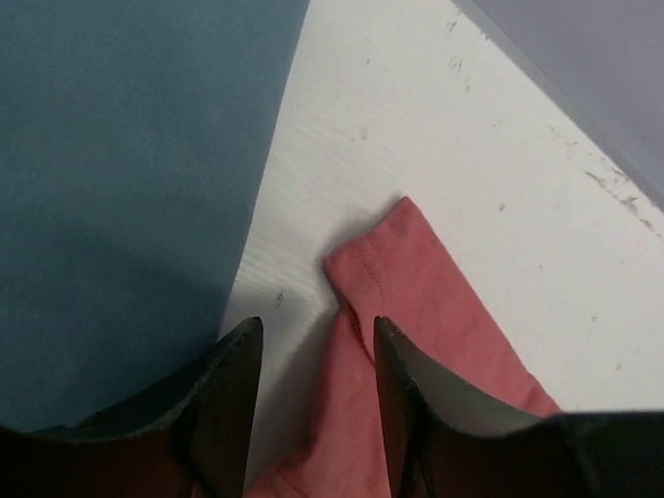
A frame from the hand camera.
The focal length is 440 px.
Which one is more distant from the lens: the folded teal-blue t-shirt @ 111,146 or point 477,71?
Answer: Point 477,71.
between point 1,128 and point 382,206 which is further from camera
Answer: Point 382,206.
How far back from the lens is point 341,257, in centimetres? No need to be exact.
Answer: 18 cm.
Estimate the depth separation of point 553,75 relative to point 79,406. In centimetres, please. No need to be exact.
Answer: 14 cm.
What depth does the camera see point 587,293 at, in centimetres? No need to be exact.
Answer: 26 cm.
What's the as-the-crow-flies distance from point 553,75 to the folded teal-blue t-shirt @ 111,146, in centimetres? No need to be exact.
Answer: 25 cm.
